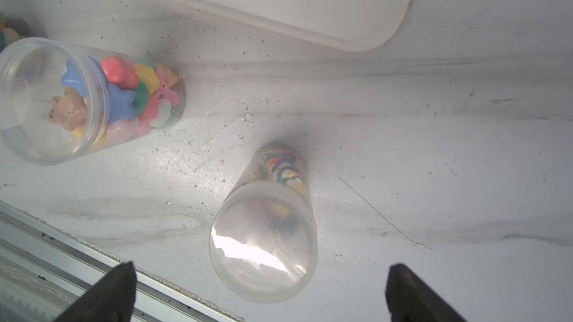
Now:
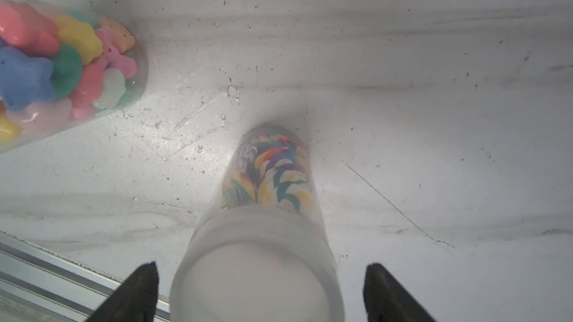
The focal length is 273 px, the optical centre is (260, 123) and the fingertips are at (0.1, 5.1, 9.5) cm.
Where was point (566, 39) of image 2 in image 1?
[500, 79]
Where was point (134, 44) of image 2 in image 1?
[177, 81]
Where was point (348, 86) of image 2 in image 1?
[337, 114]
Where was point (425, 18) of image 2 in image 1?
[392, 64]
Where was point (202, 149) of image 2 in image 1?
[224, 162]
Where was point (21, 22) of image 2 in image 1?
[120, 68]
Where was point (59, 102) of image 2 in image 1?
[133, 120]
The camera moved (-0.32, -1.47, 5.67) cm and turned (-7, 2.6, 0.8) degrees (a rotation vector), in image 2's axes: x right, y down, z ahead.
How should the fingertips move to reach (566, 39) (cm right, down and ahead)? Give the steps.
In image 1: (500, 79)
Lens distortion: small
Without the rotation = (500, 79) rotated by (7, -2.6, -0.8) degrees = (484, 43)
Shift in x = 484 − 566 = -82 px
Pixels from centre = 484 − 260 = 224 px
Depth = (focal length × move right − pixels from centre × move ahead) / shift = (273 × (-0.32) − 224 × 5.67) / (-82) = (-87.36 − 1270.08) / (-82) = -1357.44 / (-82) = 16.6 cm
Right of the camera ≈ 18.7 cm
Down from the camera ≈ -4.8 cm
From the fingertips = (right, down, depth) − fingertips = (18.7, -4.8, 16.6) − (0.1, 5.1, 9.5) = (18.6, -9.9, 7.1) cm
Between the fingers? no
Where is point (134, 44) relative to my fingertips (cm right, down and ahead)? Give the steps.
In image 1: (177, 81)
Lens distortion: small
Without the rotation = (177, 81) rotated by (7, -2.6, -0.8) degrees = (160, 46)
Shift in x = 160 − 134 = 26 px
Pixels from centre = 160 − 260 = -100 px
Depth = (focal length × move right − pixels from centre × move ahead) / shift = (273 × (-0.32) − (-100) × 5.67) / 26 = (-87.36 − (-567)) / 26 = 479.64 / 26 = 18.4 cm
Right of the camera ≈ -8.5 cm
Down from the camera ≈ -5.0 cm
From the fingertips = (right, down, depth) − fingertips = (-8.5, -5.0, 18.4) − (0.1, 5.1, 9.5) = (-8.6, -10.1, 8.9) cm
Between the fingers? no
